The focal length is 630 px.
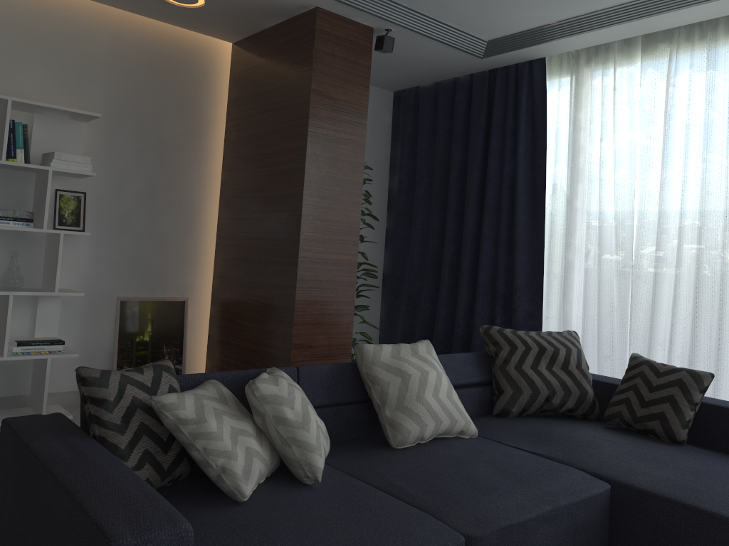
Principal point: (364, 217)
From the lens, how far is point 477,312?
464 cm

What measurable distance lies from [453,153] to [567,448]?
2764mm

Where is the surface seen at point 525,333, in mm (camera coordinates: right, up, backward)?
(861, -625, -3358)

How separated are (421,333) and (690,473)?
9.14 feet

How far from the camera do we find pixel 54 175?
12.8 ft

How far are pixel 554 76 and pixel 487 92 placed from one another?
532 millimetres

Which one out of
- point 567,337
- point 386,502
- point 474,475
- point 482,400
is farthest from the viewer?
point 567,337

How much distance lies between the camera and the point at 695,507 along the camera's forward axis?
214cm

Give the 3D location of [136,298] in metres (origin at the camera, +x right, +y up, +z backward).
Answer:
(-1.53, -0.55, -4.22)

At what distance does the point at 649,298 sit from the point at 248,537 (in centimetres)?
303

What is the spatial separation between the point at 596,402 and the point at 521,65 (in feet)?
8.07

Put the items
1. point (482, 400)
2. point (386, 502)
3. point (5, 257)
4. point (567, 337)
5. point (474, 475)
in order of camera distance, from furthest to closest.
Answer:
point (5, 257) > point (567, 337) > point (482, 400) > point (474, 475) > point (386, 502)

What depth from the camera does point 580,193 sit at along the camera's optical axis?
4249 mm

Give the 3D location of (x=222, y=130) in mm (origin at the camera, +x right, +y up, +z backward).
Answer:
(-1051, 641, -4652)

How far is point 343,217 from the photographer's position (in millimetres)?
3904

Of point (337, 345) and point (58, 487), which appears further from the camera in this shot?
point (337, 345)

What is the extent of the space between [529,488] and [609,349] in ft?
6.72

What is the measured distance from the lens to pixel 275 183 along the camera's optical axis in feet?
13.0

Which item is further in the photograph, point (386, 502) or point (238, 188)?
point (238, 188)

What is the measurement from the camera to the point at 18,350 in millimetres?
3536

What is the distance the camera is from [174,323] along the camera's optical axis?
4.38 m

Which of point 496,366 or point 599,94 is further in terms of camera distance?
point 599,94

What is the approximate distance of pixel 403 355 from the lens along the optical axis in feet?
8.94
